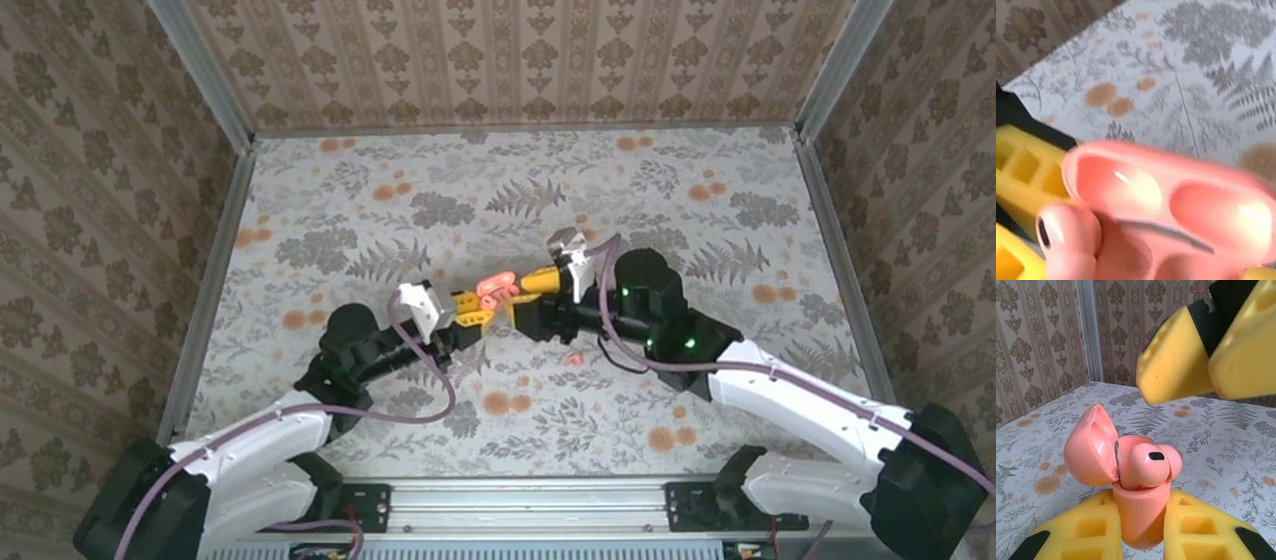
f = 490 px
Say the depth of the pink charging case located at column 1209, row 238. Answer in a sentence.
Looking through the camera, the pink charging case located at column 1209, row 238 is about 12 cm away.
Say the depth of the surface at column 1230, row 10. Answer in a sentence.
Looking through the camera, the surface at column 1230, row 10 is about 57 cm away.
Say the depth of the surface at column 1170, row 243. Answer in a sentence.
Looking through the camera, the surface at column 1170, row 243 is about 13 cm away.
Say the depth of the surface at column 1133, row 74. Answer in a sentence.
Looking through the camera, the surface at column 1133, row 74 is about 56 cm away.
